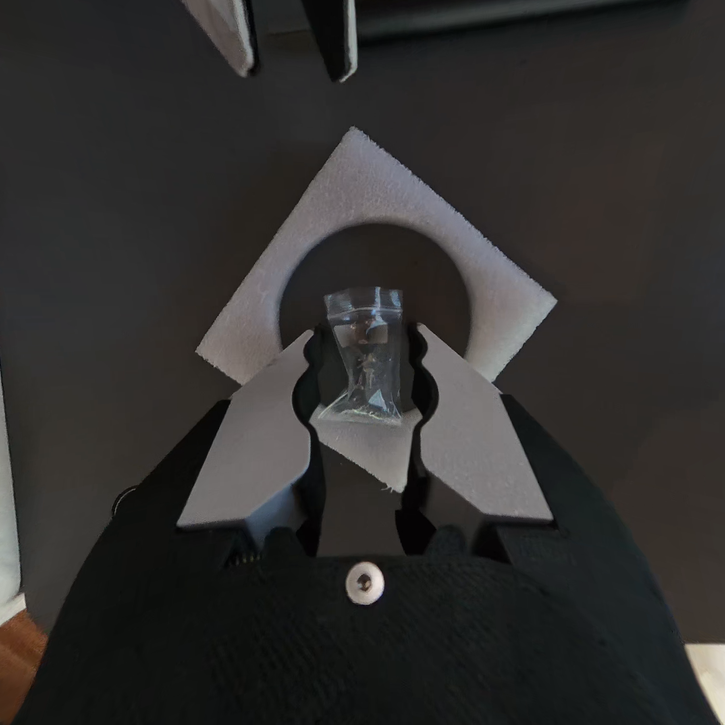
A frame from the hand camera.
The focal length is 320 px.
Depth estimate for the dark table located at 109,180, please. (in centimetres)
14.3 centimetres or so.
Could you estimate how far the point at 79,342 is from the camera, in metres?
Estimated at 0.154 metres.
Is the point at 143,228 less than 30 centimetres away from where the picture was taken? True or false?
True.
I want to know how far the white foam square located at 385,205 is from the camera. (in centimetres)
Maybe 13.9 centimetres.
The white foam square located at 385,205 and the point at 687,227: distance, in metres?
About 0.148 metres apart.
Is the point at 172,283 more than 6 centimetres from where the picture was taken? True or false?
True.
